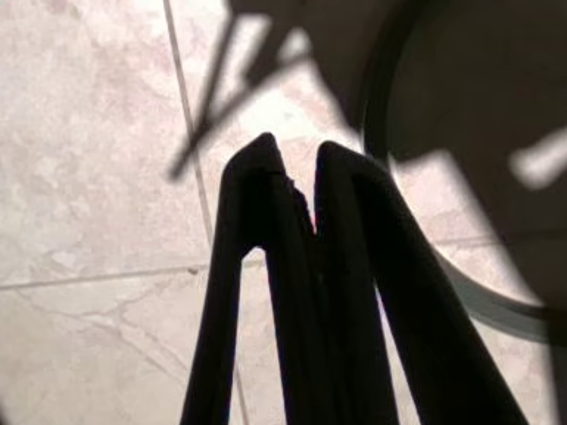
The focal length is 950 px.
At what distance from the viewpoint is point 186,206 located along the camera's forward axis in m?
0.554

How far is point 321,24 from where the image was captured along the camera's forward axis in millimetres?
509

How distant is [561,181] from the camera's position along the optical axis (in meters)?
0.532

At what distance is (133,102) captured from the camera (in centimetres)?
53.3

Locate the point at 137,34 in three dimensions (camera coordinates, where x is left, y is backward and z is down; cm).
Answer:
(8.1, -51.8, -9.8)

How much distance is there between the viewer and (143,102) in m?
0.533

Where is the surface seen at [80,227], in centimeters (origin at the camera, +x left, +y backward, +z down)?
(12.2, -56.4, 0.9)

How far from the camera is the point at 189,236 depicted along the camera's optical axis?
0.562 m

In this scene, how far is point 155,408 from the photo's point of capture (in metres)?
0.606

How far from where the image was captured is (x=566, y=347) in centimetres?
56.3

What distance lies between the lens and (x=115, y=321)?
58.5 cm
